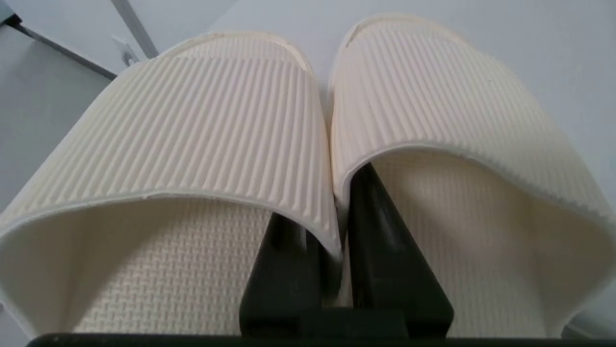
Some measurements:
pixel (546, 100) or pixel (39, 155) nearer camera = pixel (546, 100)
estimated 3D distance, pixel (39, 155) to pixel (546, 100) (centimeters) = 171.4
